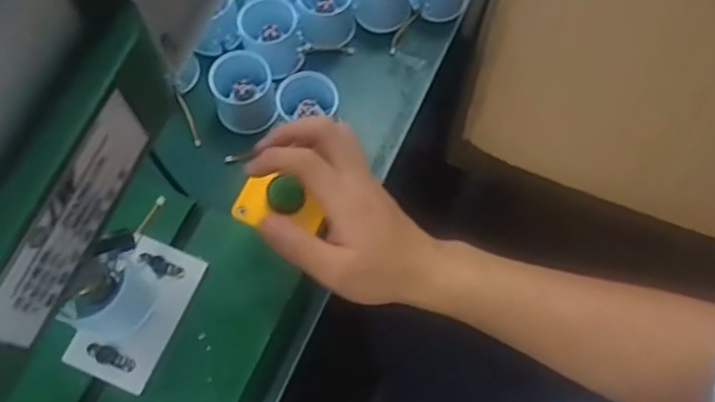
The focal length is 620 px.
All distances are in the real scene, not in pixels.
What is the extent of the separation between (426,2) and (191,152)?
0.264 metres

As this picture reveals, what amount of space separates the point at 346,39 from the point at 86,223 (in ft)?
1.481

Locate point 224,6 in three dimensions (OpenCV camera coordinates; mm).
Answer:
(-121, -176, 575)

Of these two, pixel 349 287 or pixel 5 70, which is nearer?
pixel 5 70

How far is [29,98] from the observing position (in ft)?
0.554

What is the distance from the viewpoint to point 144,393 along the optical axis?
1.361ft

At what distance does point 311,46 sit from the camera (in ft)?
1.958

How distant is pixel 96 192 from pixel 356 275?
0.740 ft

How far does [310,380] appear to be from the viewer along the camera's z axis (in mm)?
801

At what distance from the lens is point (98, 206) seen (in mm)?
198

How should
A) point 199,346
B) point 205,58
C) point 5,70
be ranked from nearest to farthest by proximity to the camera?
point 5,70 < point 199,346 < point 205,58

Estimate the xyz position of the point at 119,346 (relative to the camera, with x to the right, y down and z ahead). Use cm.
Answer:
(-16.3, 10.0, 42.6)

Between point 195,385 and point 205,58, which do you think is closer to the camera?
point 195,385

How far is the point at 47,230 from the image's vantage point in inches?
6.93

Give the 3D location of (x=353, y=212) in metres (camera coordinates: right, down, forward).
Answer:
(-0.003, 0.008, 0.393)

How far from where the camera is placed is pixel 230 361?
1.414 feet

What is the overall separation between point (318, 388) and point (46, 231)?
2.193ft

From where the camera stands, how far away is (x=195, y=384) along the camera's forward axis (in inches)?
16.61

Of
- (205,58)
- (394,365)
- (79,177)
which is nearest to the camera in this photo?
(79,177)

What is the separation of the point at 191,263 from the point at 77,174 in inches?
10.80

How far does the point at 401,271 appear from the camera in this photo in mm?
404

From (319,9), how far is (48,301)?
0.451 metres
